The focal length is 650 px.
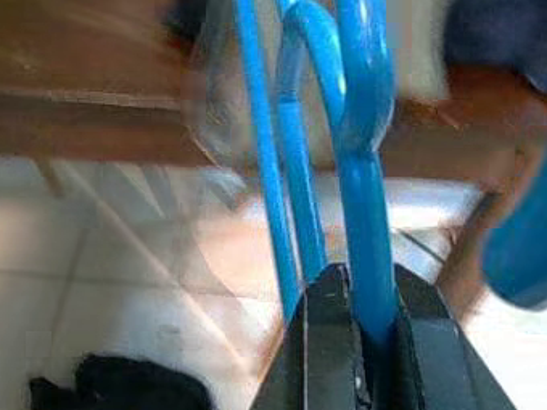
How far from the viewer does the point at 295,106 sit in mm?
140

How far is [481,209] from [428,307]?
0.47 meters

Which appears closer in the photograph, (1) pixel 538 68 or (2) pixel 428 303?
(2) pixel 428 303

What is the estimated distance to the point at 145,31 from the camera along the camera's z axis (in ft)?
1.40

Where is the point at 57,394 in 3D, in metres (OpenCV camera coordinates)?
(-0.298, 0.260, 0.915)

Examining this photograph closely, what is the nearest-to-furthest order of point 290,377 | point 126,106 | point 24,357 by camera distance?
point 290,377 → point 126,106 → point 24,357

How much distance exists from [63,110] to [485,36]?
26.5 centimetres

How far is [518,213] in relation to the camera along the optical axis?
64 millimetres

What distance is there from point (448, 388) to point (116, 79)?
13.94 inches

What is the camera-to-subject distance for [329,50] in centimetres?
10.2

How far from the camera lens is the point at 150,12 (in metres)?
0.44

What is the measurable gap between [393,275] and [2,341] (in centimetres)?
98.6

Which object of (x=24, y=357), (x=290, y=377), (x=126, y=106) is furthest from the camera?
(x=24, y=357)

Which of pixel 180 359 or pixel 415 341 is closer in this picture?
pixel 415 341

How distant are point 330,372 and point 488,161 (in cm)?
41.8

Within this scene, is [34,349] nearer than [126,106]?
No

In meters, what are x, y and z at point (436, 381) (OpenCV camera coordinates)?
(0.018, 0.020, 0.074)

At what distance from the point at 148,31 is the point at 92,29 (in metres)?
0.04

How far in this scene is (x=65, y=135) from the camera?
409mm

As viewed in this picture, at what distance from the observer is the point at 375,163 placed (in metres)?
0.09

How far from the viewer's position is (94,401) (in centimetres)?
88.2

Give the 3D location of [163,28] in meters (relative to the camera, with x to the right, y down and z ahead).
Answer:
(-0.073, -0.116, 0.430)

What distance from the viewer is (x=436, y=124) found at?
0.42 metres
